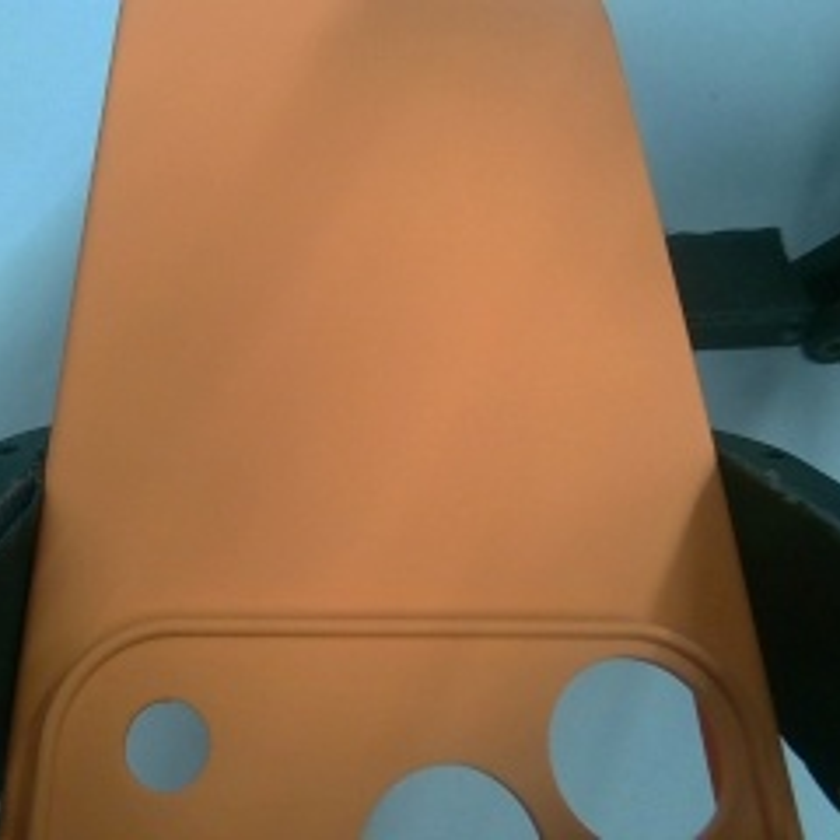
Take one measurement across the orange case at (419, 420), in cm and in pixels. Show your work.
Real span ≈ 6.7 cm
Opposite edges: (57, 420), (705, 420)
Span in the image = 705 − 57 = 648 px
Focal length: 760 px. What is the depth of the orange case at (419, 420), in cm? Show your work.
Distance from the camera = focal length × real span ÷ span in the image = 760 × 6.7 ÷ 648 = 7.9 cm
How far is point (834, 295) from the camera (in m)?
0.135
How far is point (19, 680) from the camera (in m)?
0.069
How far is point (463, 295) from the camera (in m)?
0.082
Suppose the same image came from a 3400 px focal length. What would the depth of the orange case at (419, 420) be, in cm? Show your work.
Distance from the camera = focal length × real span ÷ span in the image = 3400 × 6.7 ÷ 648 = 35.2 cm
